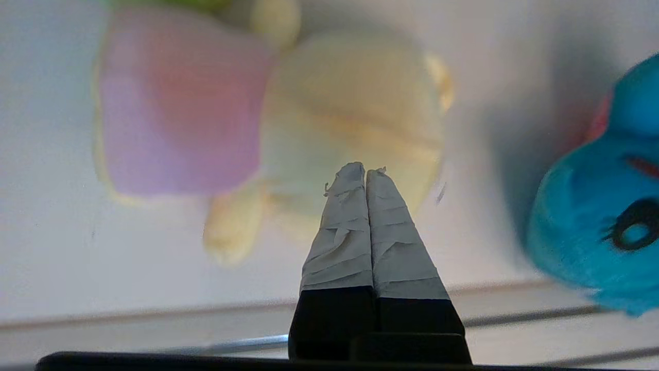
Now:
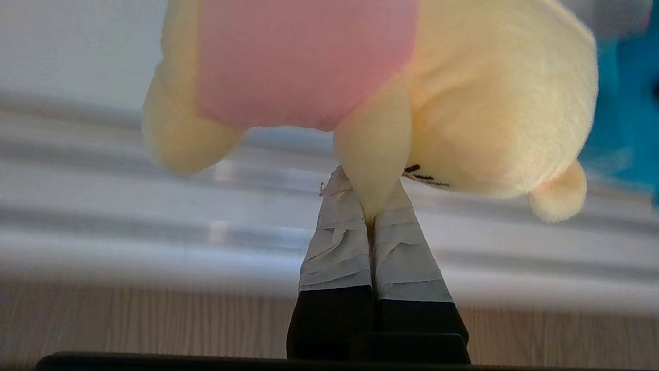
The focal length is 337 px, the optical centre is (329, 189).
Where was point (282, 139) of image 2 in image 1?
[218, 309]
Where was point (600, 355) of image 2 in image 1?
out of view
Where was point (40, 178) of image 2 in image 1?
out of view
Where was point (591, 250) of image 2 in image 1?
[564, 353]
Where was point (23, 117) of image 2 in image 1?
out of view
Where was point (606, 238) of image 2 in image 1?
[579, 337]
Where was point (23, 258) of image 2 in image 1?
out of view
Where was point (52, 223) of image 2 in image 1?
out of view
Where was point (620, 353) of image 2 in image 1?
out of view
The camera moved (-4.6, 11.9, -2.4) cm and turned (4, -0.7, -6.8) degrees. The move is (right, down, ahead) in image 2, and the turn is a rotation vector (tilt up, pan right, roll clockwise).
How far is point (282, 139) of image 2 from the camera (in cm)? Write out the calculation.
Match in image 1: (218, 309)
Lens distortion: small
With the camera's turn undone = (218, 309) rotated by (-4, 0.7, 6.8) degrees = (205, 321)
Disparity in y = 321 - 139 = 182 px
Pixels from centre = 321 - 189 = 132 px
Depth = (focal length · move down - pixels from centre · move ahead) / disparity = (337 · 11.9 - 132 · (-2.4)) / 182 = (4010.3 - (-316.8)) / 182 = 4327.1 / 182 = 23.8 cm
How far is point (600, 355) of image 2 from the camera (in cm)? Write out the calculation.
Match in image 1: out of view, so can't triangulate
Depth by eye ≈ 34.3 cm
